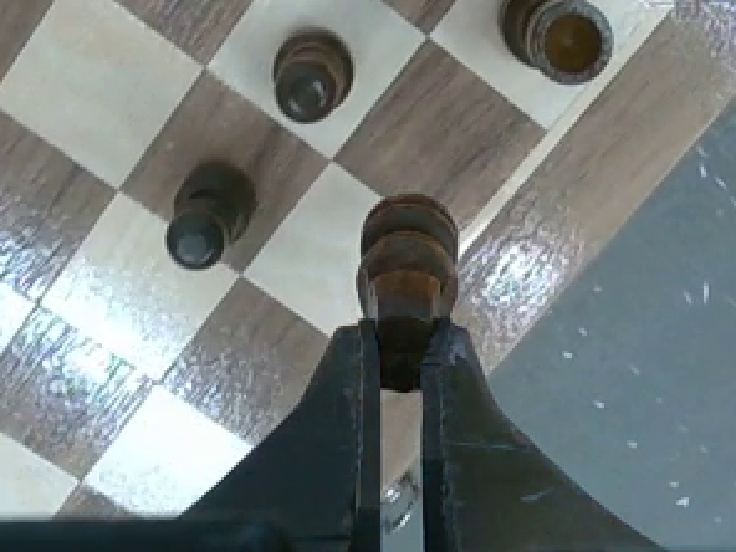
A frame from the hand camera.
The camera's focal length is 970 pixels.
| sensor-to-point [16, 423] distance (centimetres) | 21.3 |
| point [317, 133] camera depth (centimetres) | 18.9 |
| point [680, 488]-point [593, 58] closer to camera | point [593, 58] |
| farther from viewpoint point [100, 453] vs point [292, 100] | point [100, 453] |
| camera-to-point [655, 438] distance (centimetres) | 24.0 |
